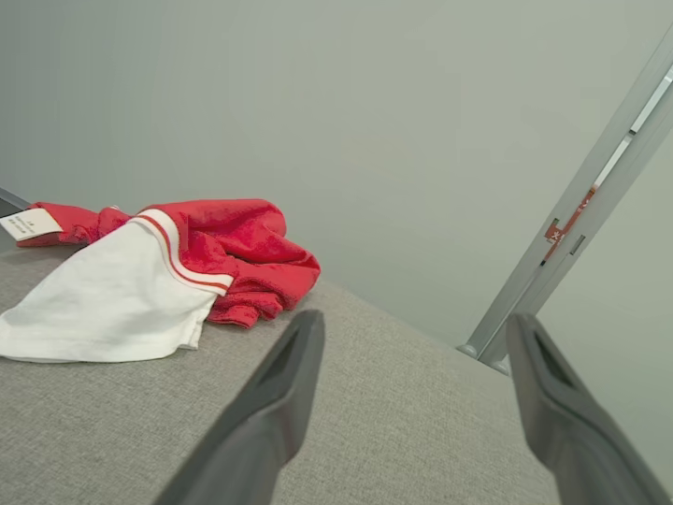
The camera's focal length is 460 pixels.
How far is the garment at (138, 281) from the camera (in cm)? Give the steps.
Real span ≈ 20.2 cm
Endpoints: (40, 283), (317, 278)
Span in pixels = sqrt((317 - 40)^2 + (283 - 278)^2) = 277 px
Distance from the camera = focal length * real span / span in pixels = 460 * 20.2 / 277 = 33.5 cm
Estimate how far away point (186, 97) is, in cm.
73.4
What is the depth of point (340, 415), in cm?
31.3
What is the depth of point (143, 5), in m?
0.689
